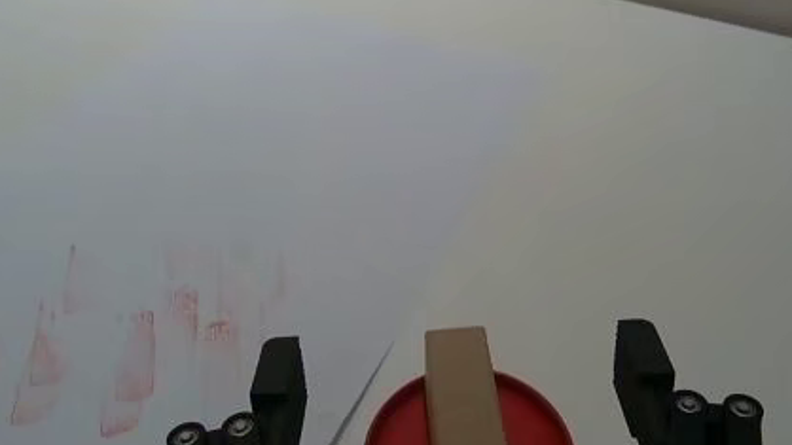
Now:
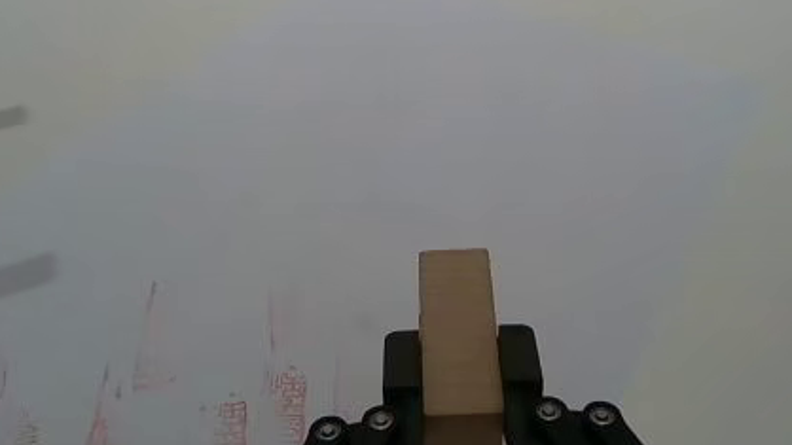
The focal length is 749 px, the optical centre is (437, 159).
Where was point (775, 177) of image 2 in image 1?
[545, 127]
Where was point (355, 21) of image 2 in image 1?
[221, 48]
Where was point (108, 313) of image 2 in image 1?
[38, 266]
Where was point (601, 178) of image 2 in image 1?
[416, 141]
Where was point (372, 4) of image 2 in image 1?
[234, 35]
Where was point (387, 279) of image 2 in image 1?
[255, 222]
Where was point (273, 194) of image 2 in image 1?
[163, 175]
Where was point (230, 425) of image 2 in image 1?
[140, 325]
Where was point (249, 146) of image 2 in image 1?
[140, 144]
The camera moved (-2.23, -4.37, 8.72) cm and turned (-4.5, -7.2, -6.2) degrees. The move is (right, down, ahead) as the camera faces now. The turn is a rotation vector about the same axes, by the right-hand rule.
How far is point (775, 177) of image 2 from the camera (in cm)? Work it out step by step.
Match in image 1: (545, 127)
Lens distortion: small
Without the rotation = (545, 127) rotated by (4.5, 7.2, 6.2) degrees = (650, 84)
Shift in x = 650 − 775 = -125 px
Pixels from centre = 650 − 437 = 213 px
Depth = (focal length × move right − pixels from centre × move ahead) / shift = (749 × (-2.23) − 213 × 8.72) / (-125) = (-1670.27 − 1857.36) / (-125) = -3527.63 / (-125) = 28.2 cm
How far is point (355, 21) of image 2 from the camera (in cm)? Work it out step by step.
Match in image 1: (221, 48)
Lens distortion: small
Without the rotation = (221, 48) rotated by (4.5, 7.2, 6.2) degrees = (333, -27)
Shift in y = -27 − 21 = -48 px
Pixels from centre = -27 − 159 = -186 px
Depth = (focal length × move down − pixels from centre × move ahead) / shift = (749 × (-4.37) − (-186) × 8.72) / (-48) = (-3273.13 − (-1621.92)) / (-48) = -1651.21 / (-48) = 34.4 cm
